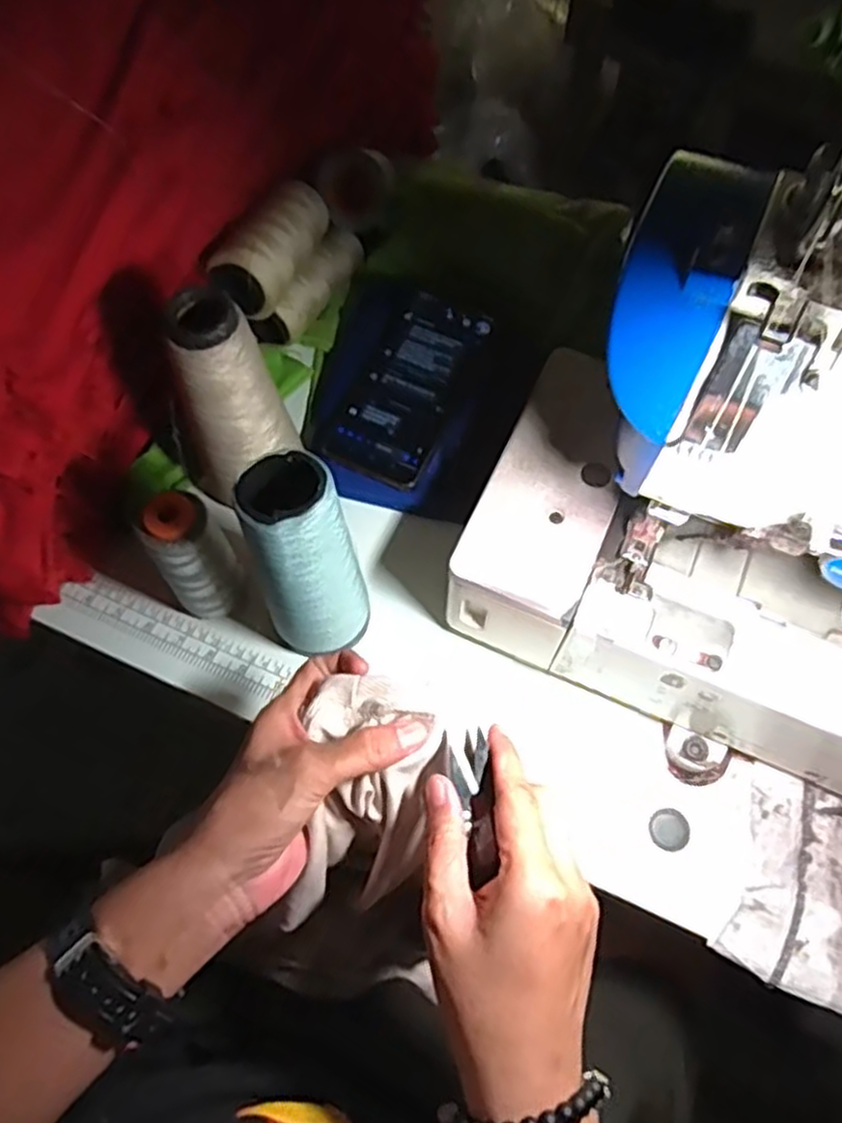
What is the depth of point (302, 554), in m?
0.42
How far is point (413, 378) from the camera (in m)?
0.57
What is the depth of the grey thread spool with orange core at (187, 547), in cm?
48.5
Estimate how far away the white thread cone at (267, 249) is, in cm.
57.3
